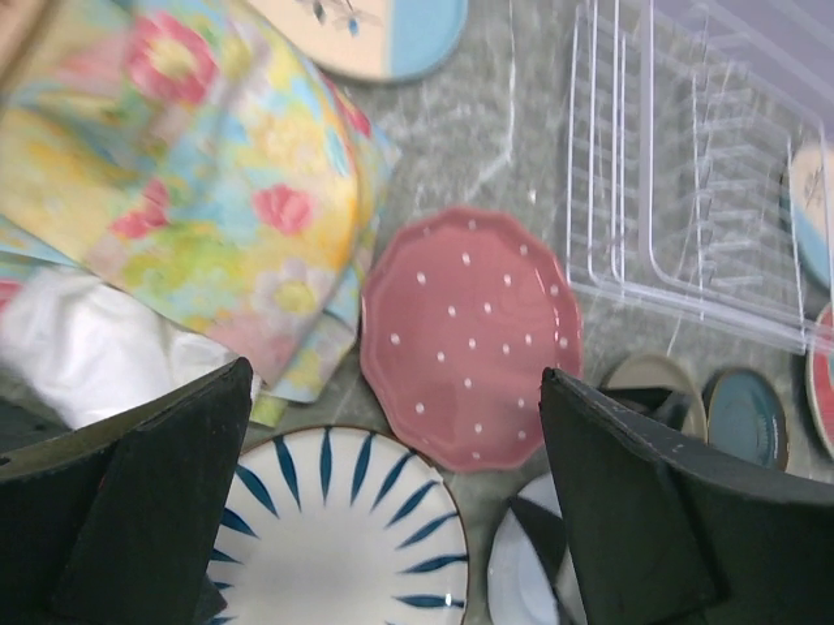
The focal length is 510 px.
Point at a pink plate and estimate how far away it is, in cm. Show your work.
Location: (471, 309)
Opposite edges: (471, 208), (471, 470)
Apparent size = 470 - 208 = 262 px
True size: about 19.4 cm
Distance = focal length * true size / apparent size = 510 * 19.4 / 262 = 37.8 cm
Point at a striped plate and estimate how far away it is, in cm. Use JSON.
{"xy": [340, 533], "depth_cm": 32.4}
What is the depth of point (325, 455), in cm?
32.3
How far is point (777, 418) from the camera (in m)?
0.551
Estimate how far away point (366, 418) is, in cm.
35.1
